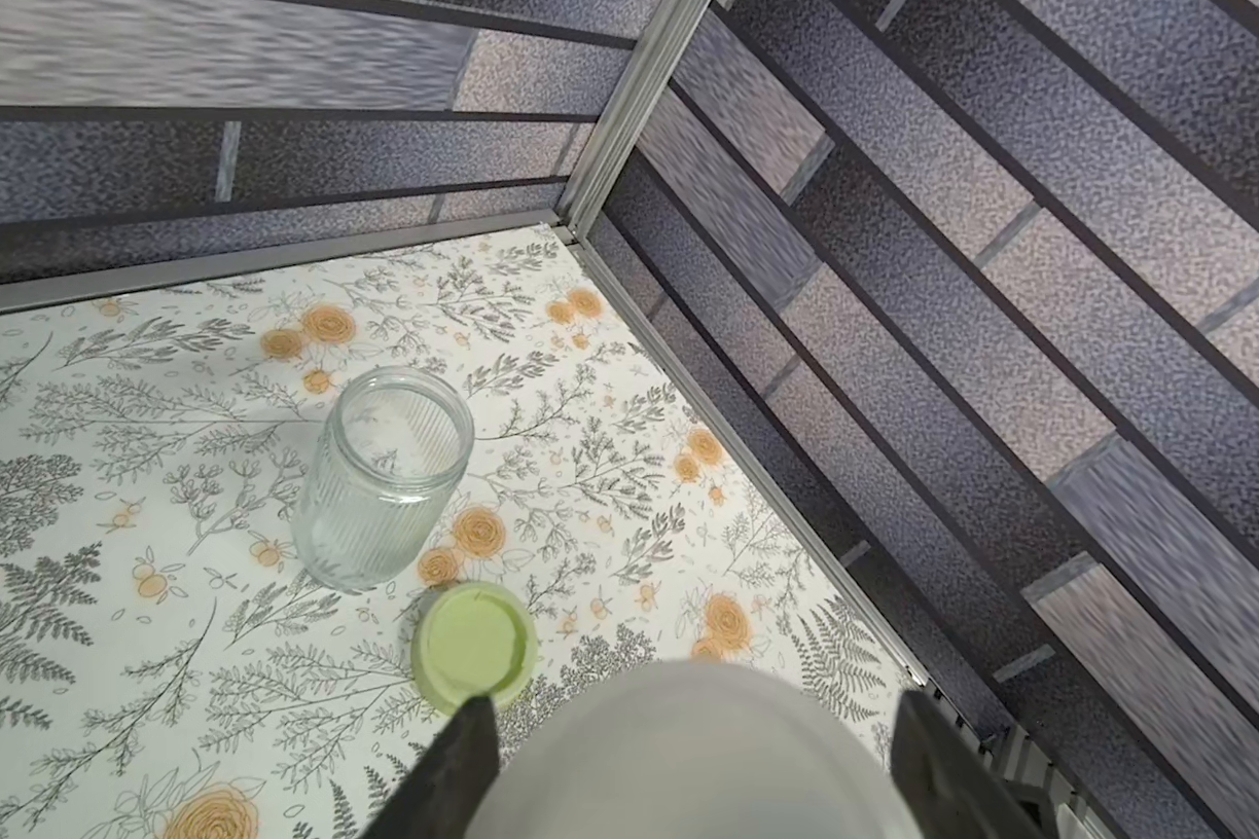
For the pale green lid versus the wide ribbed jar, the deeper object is the pale green lid.
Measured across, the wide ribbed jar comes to 7.2 cm.
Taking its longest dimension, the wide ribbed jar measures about 13.4 cm.
